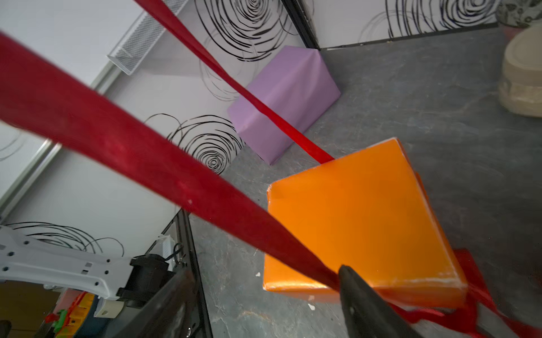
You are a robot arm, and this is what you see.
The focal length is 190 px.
[request] left/right distance from the fingertips to the medium orange box at pixel (353, 207)
[reply] right by 91 mm
[request] the depth at the medium orange box at pixel (353, 207)?
[reply] around 200 mm
